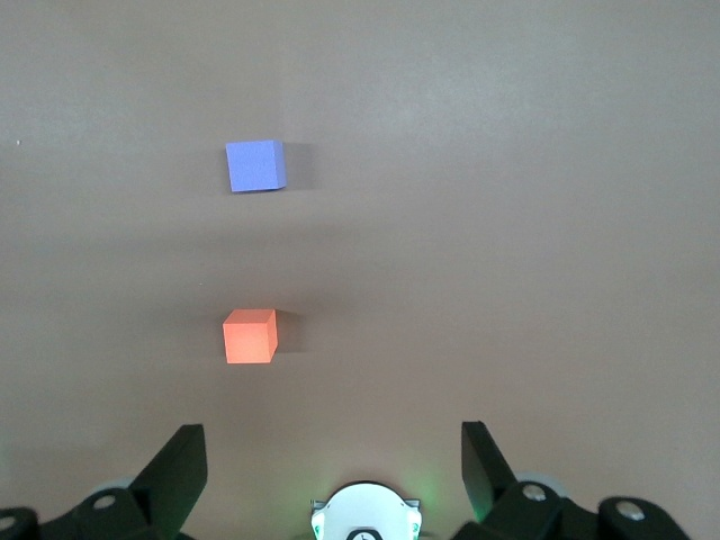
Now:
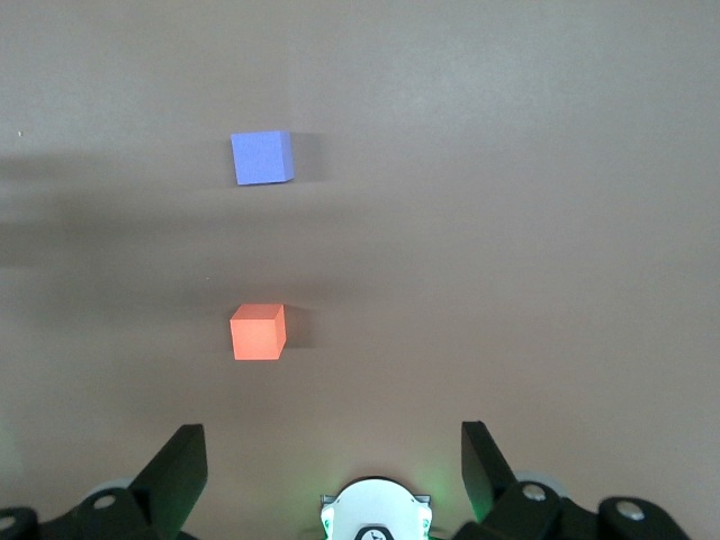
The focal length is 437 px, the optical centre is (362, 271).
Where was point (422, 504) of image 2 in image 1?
[412, 508]
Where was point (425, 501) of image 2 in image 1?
[415, 505]
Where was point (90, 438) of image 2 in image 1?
[80, 445]
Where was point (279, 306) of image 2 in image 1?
[271, 311]
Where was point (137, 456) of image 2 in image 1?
[127, 463]
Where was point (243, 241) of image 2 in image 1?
[236, 247]
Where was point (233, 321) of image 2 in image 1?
[226, 325]
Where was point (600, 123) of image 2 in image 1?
[576, 135]
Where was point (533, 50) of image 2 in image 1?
[513, 66]
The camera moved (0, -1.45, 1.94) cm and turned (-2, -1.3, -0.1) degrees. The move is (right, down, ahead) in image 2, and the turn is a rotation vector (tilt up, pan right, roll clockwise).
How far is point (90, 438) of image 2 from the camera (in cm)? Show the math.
In image 1: (80, 445)
Lens distortion: small
Without the rotation = (80, 445) rotated by (2, 1.3, 0.1) degrees = (97, 425)
Parallax in y = 425 - 438 = -13 px
Pixels from centre = 425 - 271 = 154 px
Depth = (focal length * move down - pixels from centre * move ahead) / parallax = (437 * (-1.45) - 154 * 1.94) / (-13) = (-633.65 - 298.76) / (-13) = -932.41 / (-13) = 71.7 cm
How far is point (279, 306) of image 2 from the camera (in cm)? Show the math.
In image 1: (271, 311)
Lens distortion: small
Without the rotation = (271, 311) rotated by (2, 1.3, 0.1) degrees = (281, 295)
Parallax in y = 295 - 306 = -11 px
Pixels from centre = 295 - 271 = 24 px
Depth = (focal length * move down - pixels from centre * move ahead) / parallax = (437 * (-1.45) - 24 * 1.94) / (-11) = (-633.65 - 46.56) / (-11) = -680.21 / (-11) = 61.8 cm
